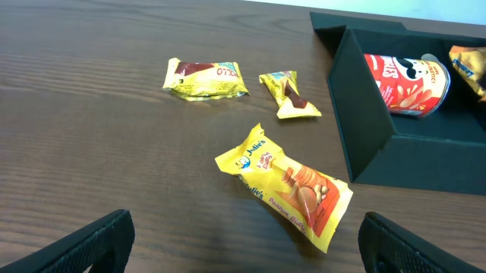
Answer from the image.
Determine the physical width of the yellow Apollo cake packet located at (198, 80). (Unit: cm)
4.6
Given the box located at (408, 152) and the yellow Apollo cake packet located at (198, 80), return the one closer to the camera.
box
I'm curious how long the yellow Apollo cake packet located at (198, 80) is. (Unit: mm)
95
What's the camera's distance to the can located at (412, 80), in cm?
27.1
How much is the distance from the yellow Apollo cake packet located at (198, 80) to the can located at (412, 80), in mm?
244
